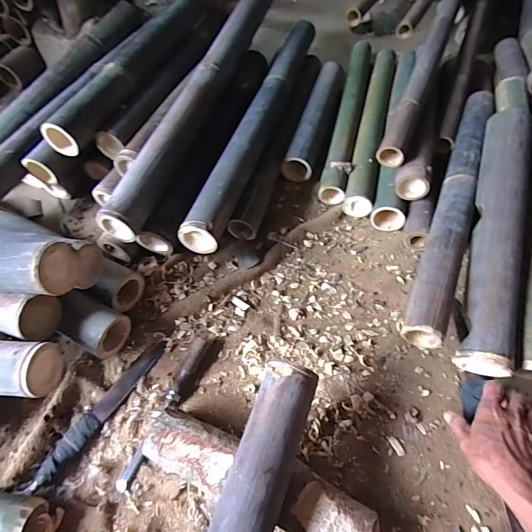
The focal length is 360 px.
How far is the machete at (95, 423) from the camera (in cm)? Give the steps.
Edges: (160, 341), (27, 494)
Physical size ≈ 32.5 cm
Size in pixels = √((160 − 27)² + (494 − 341)²) = 203 px
Depth = focal length × physical size ÷ size in pixels = 360 × 32.5 ÷ 203 = 57.6 cm
